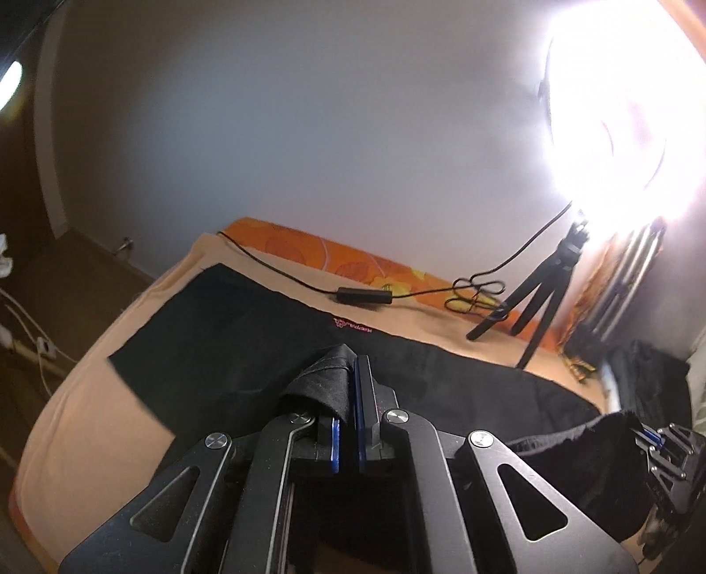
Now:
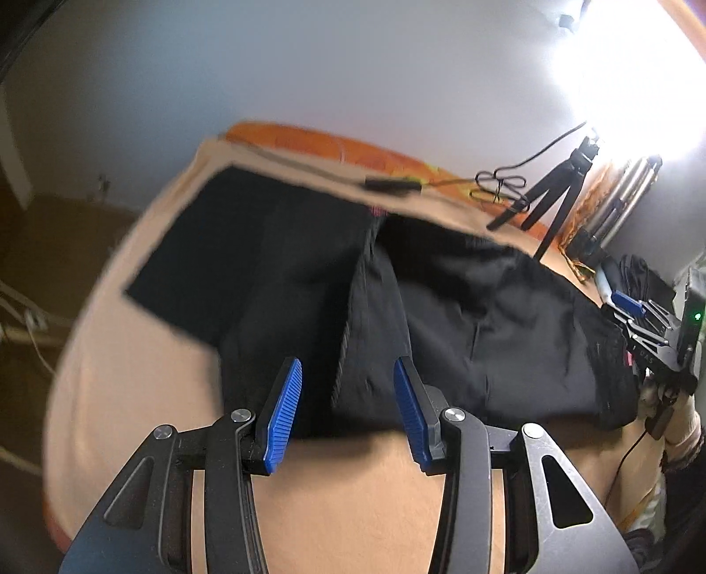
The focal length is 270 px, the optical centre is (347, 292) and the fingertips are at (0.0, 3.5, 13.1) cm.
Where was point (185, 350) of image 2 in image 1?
[150, 430]
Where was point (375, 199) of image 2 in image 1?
[343, 310]
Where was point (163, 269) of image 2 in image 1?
[144, 350]
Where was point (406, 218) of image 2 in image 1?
[370, 330]
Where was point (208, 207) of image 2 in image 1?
[193, 300]
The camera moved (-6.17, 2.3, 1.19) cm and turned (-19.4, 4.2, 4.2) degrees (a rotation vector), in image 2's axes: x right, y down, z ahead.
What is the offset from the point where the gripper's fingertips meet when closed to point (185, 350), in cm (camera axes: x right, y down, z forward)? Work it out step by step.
Same point in image 1: (150, 430)
Lens distortion: too large to triangulate
Estimated depth ≈ 17.4 cm
Right of the camera ≈ -12.1 cm
Down from the camera ≈ 4.4 cm
From the fingertips = (right, down, depth) − fingertips = (-12.1, 4.4, 17.4) − (0.0, 3.5, 13.1) = (-12.1, 0.9, 4.3) cm
Is that point where the fingertips would close? no
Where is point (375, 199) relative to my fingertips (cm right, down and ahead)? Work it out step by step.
Same point in image 1: (343, 310)
Lens distortion: small
Corrected for the turn = (343, 310) rotated by (19.4, -4.2, -4.2) degrees = (320, 218)
Parallax in x = 320 − 375 = -55 px
Pixels from centre = 320 − 347 = -27 px
Depth = (focal length × move right − pixels from centre × move ahead) ÷ parallax = (270 × (-6.17) − (-27) × 1.19) ÷ (-55) = (-1665.9 − (-32.13)) ÷ (-55) = -1633.77 ÷ (-55) = 29.7 cm
Right of the camera ≈ 3.3 cm
Down from the camera ≈ -10.8 cm
From the fingertips = (right, down, depth) − fingertips = (3.3, -10.8, 29.7) − (0.0, 3.5, 13.1) = (3.3, -14.3, 16.6) cm
Is that point where the fingertips would close? no
